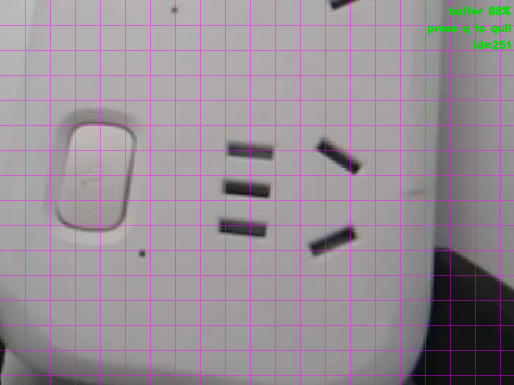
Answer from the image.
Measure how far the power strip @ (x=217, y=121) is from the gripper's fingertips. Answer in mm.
37

